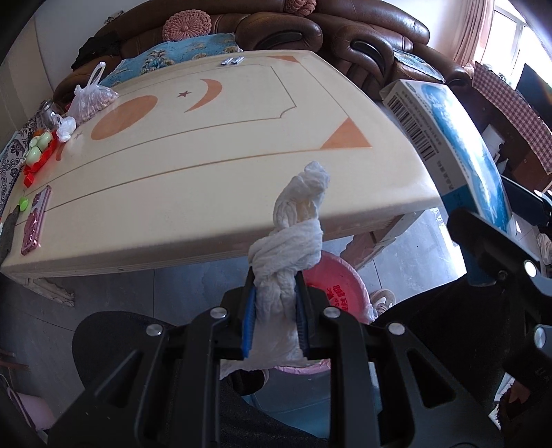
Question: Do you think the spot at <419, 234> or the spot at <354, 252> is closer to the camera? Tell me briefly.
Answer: The spot at <354, 252>, by the look of it.

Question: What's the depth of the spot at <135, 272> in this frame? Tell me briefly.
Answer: Around 659 mm.

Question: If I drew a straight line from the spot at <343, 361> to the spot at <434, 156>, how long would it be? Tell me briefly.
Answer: ~94 mm

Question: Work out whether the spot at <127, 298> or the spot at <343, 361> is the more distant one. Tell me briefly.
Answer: The spot at <127, 298> lies farther out.

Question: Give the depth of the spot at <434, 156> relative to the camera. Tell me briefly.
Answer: It's roughly 76 mm from the lens.

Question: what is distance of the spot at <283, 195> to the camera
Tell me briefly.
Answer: 114 mm or so.

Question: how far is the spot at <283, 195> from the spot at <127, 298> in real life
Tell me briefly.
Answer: Looks like 801 mm.

